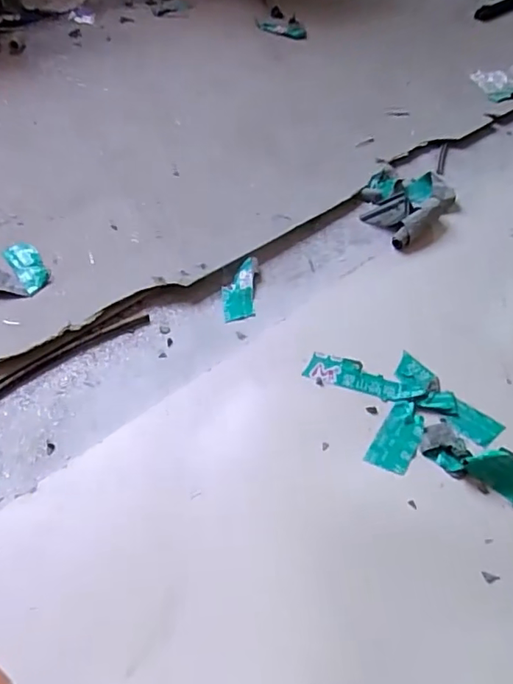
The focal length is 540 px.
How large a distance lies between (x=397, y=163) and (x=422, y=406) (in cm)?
52.4

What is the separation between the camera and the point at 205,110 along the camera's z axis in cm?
101.4

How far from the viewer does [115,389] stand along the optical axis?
59.8 cm

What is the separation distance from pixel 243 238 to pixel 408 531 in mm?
438

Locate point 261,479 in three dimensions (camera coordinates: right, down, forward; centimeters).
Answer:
(0.4, 13.6, 54.2)

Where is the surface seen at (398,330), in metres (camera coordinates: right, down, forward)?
(0.176, -0.015, 0.692)

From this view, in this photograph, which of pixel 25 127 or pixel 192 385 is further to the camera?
pixel 25 127

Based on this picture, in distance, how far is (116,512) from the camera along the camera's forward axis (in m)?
0.509

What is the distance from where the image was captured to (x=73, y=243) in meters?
0.724

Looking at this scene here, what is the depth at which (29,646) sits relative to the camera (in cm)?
42.7

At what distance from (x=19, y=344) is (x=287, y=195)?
45.7cm

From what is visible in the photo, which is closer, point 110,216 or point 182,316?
point 182,316

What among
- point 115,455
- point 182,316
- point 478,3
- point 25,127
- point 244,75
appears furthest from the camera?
point 478,3

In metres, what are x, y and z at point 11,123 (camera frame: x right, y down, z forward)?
(-0.442, -0.393, 0.948)

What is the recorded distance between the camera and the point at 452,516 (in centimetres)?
53.9

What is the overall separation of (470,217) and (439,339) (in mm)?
304

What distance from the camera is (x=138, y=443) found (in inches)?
21.72

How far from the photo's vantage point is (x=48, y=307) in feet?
2.110

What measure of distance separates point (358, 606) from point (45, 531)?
28.4cm

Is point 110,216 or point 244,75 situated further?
point 244,75

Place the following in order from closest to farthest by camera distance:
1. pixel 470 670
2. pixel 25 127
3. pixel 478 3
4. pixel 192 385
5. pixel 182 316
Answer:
pixel 470 670, pixel 192 385, pixel 182 316, pixel 25 127, pixel 478 3

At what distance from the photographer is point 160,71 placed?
44.55 inches

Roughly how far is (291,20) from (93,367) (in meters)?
1.172
